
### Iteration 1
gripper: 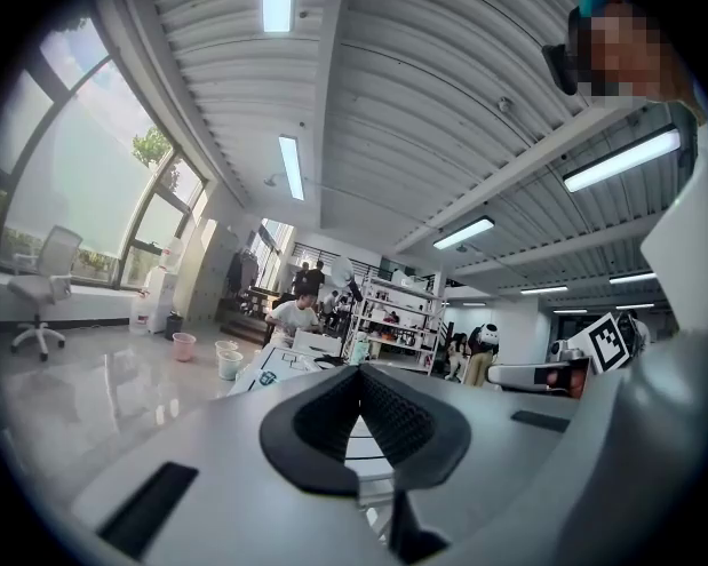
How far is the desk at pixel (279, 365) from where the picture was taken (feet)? 2.3
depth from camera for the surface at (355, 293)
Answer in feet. 3.3
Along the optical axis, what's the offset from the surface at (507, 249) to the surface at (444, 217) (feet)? -1.3

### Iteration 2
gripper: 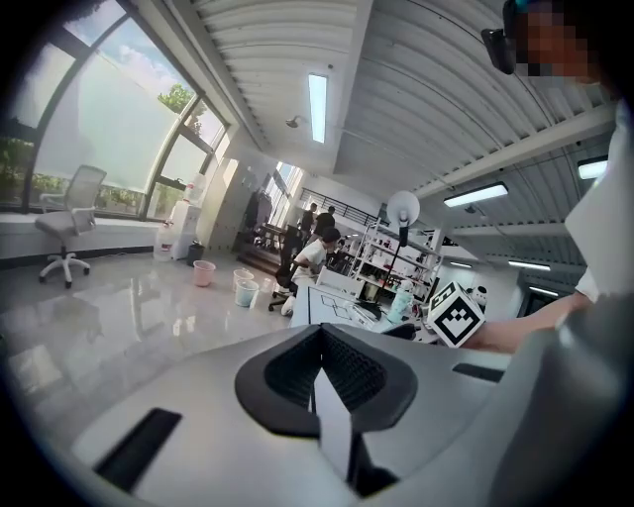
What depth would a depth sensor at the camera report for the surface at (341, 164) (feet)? 10.5
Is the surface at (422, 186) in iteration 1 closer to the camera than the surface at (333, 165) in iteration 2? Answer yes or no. yes
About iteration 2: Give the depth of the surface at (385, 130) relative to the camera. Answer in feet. 5.6
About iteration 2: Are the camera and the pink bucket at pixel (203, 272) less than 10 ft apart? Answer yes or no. yes
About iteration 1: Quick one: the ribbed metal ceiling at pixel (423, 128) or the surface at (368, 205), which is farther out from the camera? surface at (368, 205)
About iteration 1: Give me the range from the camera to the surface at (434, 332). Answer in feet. 11.9
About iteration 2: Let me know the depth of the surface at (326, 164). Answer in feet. 11.0
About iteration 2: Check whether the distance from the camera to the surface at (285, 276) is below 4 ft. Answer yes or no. no
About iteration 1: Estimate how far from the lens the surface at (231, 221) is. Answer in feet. 10.7
